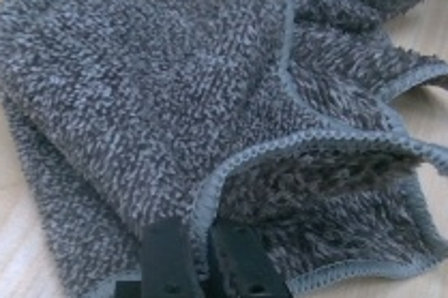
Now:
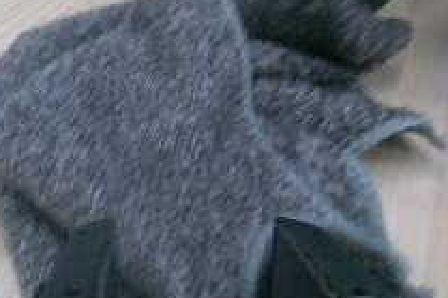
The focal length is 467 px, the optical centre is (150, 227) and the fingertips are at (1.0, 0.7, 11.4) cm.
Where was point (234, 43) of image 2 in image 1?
out of view
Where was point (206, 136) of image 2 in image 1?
[244, 84]
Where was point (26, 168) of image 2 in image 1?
[45, 98]
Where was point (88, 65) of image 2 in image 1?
out of view
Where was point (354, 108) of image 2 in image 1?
[385, 54]
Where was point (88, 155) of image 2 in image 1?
[114, 92]
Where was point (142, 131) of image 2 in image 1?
[175, 72]
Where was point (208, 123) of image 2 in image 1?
[248, 71]
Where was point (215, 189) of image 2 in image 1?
[243, 140]
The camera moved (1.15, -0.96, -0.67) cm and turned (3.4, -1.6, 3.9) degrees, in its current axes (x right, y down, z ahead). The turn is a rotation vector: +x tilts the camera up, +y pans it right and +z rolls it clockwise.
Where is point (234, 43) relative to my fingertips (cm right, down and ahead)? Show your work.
In image 1: out of view, so can't triangulate
Estimated depth ≈ 16.4 cm
Right of the camera = (x - centre x) × depth / focal length = (234 - 150) × 16.4 / 467 = 2.9 cm
Down from the camera = (y - centre y) × depth / focal length = (43 - 227) × 16.4 / 467 = -6.5 cm
From the fingertips = (right, down, depth) - fingertips = (2.9, -6.5, 16.4) - (1.0, 0.7, 11.4) = (1.9, -7.2, 5.0) cm
If I closed now, would that point be between the fingertips? no
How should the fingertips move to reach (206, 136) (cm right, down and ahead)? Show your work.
In image 1: (244, 84)
Lens distortion: small
With the camera's turn undone = (244, 84) rotated by (-3.4, 1.6, -3.9) degrees = (247, 107)
Shift in x = 247 - 206 = 41 px
Pixels from centre = 247 - 150 = 97 px
Depth = (focal length × move right - pixels from centre × move ahead) / shift = (467 × 1.15 - 97 × (-0.67)) / 41 = (537.05 - (-64.99)) / 41 = 602.04 / 41 = 14.7 cm
Right of the camera = (x - centre x) × depth / focal length = (206 - 150) × 14.7 / 467 = 1.8 cm
Down from the camera = (y - centre y) × depth / focal length = (136 - 227) × 14.7 / 467 = -2.9 cm
From the fingertips = (right, down, depth) - fingertips = (1.8, -2.9, 14.7) - (1.0, 0.7, 11.4) = (0.8, -3.6, 3.3) cm
If I closed now, would that point be between the fingertips? no
